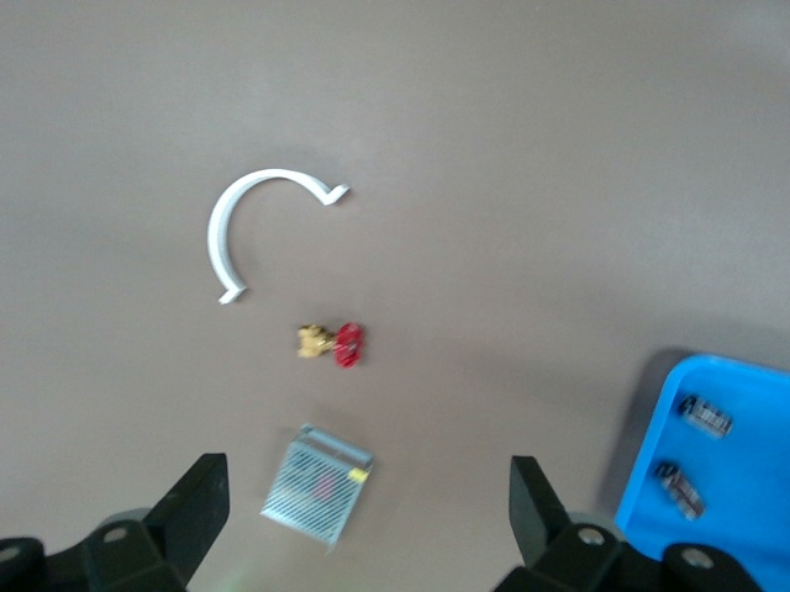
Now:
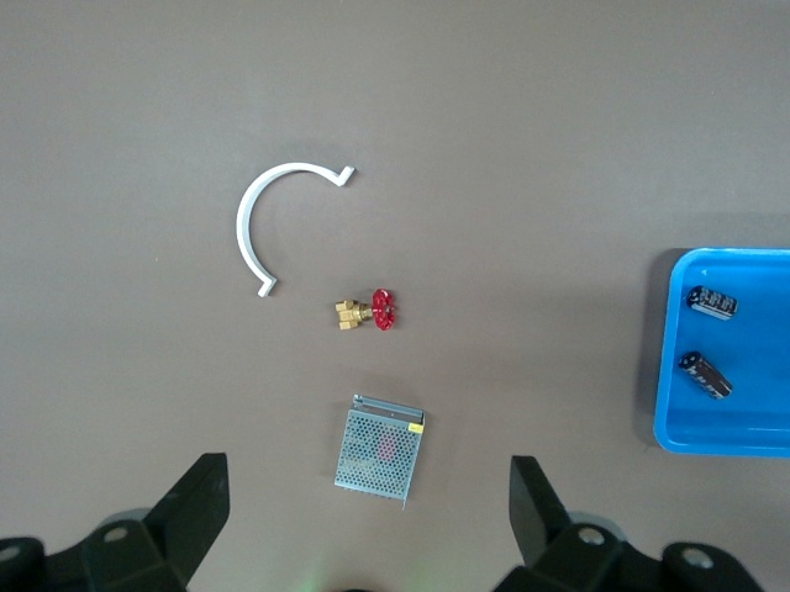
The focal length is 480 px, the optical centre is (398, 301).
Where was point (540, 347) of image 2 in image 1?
[508, 419]
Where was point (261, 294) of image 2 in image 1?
[223, 301]
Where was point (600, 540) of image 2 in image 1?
on the gripper
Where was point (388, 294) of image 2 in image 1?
[357, 329]
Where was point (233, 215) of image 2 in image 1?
[209, 210]
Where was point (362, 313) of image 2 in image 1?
[326, 344]
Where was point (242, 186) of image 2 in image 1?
[226, 182]
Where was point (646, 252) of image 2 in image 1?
[645, 345]
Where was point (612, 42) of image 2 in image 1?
[661, 108]
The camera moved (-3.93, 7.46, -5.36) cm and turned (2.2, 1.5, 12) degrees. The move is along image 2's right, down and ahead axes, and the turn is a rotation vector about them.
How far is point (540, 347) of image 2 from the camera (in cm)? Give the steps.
Same point in image 1: (508, 419)
Lens distortion: small
Without the rotation = (508, 419) rotated by (-2.2, -1.5, -12) degrees = (520, 413)
Disparity in y = 413 - 347 = 66 px
Pixels from centre = 413 - 301 = 112 px
Depth = (focal length · move down - pixels from centre · move ahead) / disparity = (480 · 7.46 - 112 · (-5.36)) / 66 = (3580.8 - (-600.32)) / 66 = 4181.12 / 66 = 63.4 cm
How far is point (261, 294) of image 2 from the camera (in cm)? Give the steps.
Same point in image 1: (223, 301)
Lens distortion: small
Without the rotation = (223, 301) rotated by (-2.2, -1.5, -12) degrees = (214, 358)
Disparity in y = 358 - 294 = 64 px
Pixels from centre = 358 - 301 = 57 px
Depth = (focal length · move down - pixels from centre · move ahead) / disparity = (480 · 7.46 - 57 · (-5.36)) / 64 = (3580.8 - (-305.52)) / 64 = 3886.32 / 64 = 60.7 cm
